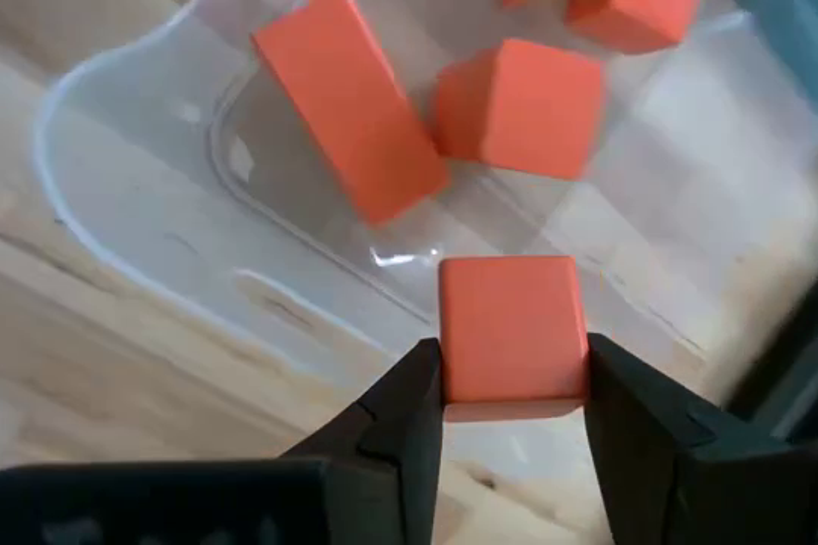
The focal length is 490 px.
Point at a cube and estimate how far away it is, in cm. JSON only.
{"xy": [512, 320], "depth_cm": 10.0}
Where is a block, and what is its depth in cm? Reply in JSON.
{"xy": [321, 53], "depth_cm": 13.1}
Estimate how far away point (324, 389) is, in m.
0.20
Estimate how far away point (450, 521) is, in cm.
22.9
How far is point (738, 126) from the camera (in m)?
0.22
